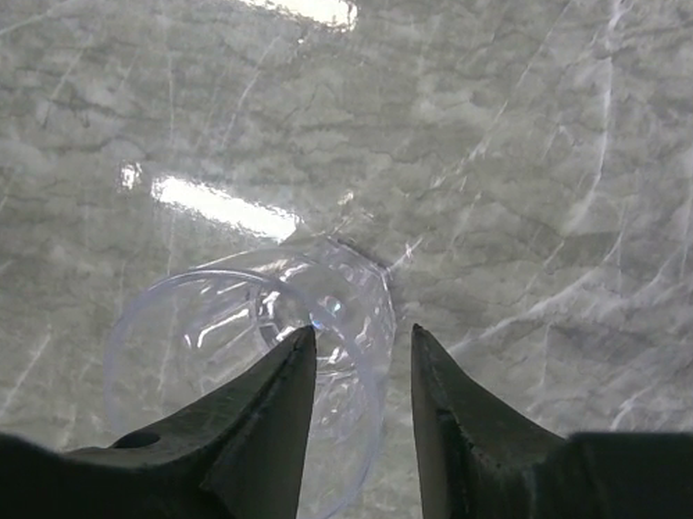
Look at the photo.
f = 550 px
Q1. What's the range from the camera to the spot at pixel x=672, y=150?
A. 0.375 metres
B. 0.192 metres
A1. B

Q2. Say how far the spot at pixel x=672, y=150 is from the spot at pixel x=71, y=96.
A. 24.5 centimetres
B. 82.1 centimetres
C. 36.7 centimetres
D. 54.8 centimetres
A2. A

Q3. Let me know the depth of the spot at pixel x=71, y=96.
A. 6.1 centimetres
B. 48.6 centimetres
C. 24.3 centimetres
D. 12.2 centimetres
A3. C

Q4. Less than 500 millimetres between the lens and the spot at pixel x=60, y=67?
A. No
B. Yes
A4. B

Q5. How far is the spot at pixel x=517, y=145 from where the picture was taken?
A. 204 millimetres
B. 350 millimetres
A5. A

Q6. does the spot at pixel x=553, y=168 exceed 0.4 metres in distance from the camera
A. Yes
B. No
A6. B

